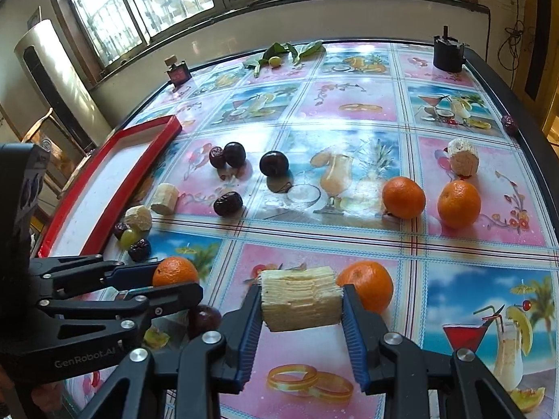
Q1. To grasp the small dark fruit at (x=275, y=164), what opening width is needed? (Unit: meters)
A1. 0.028 m

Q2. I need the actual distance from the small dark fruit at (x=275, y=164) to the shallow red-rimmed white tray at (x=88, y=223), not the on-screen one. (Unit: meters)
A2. 0.311 m

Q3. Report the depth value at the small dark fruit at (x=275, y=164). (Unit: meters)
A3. 0.223 m

